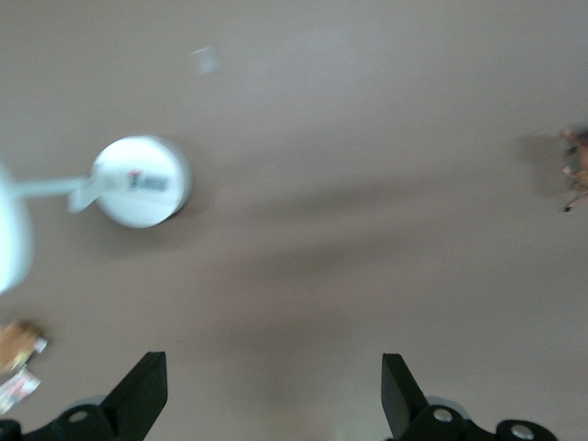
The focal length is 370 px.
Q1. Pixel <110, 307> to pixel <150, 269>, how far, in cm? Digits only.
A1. 9.8

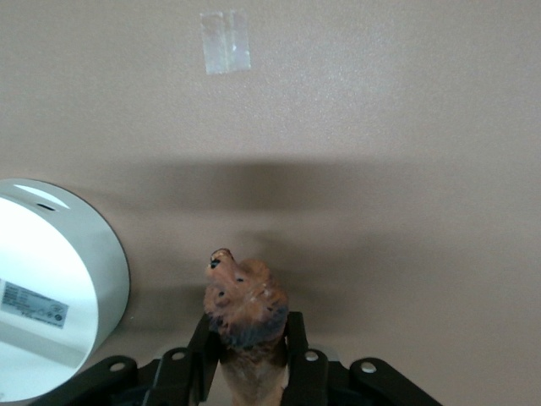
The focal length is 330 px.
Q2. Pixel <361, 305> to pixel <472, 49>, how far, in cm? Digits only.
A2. 15.5

